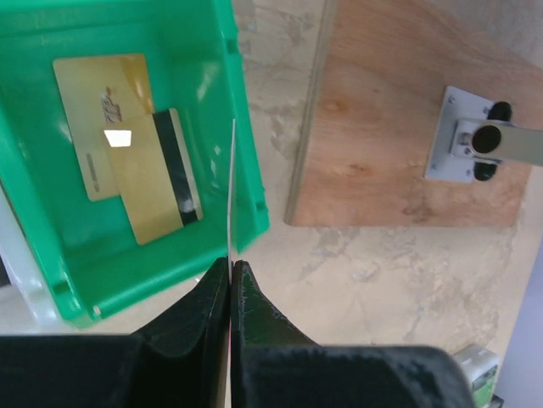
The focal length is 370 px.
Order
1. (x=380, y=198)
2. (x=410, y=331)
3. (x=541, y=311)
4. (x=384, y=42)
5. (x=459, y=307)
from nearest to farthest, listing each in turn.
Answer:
(x=384, y=42) < (x=380, y=198) < (x=410, y=331) < (x=459, y=307) < (x=541, y=311)

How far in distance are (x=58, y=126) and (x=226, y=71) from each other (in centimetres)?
10.8

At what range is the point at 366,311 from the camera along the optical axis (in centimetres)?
44.0

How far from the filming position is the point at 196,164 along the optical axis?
262mm

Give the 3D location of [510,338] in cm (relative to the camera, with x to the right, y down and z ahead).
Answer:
(46.9, 26.5, 73.3)

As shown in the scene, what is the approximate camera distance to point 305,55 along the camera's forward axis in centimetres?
30.0

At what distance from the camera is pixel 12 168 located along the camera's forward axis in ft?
0.462

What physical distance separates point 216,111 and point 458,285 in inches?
19.49

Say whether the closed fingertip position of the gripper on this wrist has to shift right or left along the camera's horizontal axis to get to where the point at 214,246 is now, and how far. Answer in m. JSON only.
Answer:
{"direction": "left", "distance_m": 0.026}

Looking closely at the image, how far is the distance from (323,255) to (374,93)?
0.531ft

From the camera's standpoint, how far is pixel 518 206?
575mm

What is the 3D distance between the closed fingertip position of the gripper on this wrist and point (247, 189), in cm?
7.1

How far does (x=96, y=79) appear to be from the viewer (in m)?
0.213

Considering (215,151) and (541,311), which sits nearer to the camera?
(215,151)

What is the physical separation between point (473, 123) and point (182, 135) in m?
0.336

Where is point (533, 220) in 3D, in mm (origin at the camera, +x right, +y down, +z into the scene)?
(453, 29, 651)

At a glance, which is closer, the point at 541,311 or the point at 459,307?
the point at 459,307

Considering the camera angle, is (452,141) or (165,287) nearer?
(165,287)

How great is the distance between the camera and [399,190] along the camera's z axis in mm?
399

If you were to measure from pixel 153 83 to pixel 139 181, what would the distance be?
65 millimetres

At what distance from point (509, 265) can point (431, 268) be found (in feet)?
0.788

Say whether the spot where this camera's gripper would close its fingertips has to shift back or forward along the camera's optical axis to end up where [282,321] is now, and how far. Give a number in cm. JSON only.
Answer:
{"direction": "back", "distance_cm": 6.1}

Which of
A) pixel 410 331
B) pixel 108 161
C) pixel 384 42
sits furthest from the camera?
pixel 410 331

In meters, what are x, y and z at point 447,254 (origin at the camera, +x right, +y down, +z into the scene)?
(0.242, 0.070, 0.512)

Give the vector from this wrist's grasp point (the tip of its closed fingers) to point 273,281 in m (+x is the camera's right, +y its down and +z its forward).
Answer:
(0.017, 0.048, 0.197)

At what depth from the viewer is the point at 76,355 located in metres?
0.031

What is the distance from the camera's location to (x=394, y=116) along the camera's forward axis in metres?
0.363
